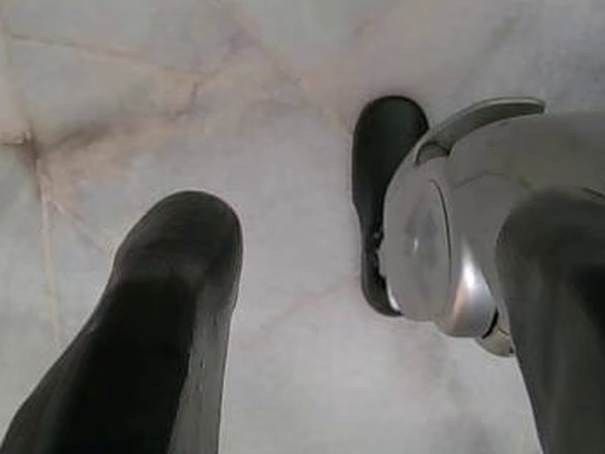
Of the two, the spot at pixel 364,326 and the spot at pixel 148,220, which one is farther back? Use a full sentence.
Between the spot at pixel 364,326 and the spot at pixel 148,220, the one lying at greater depth is the spot at pixel 364,326.

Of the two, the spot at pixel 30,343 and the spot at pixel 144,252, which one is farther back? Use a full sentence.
Between the spot at pixel 30,343 and the spot at pixel 144,252, the one lying at greater depth is the spot at pixel 30,343.

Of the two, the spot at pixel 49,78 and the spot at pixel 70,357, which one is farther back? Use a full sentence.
Between the spot at pixel 49,78 and the spot at pixel 70,357, the one lying at greater depth is the spot at pixel 49,78.

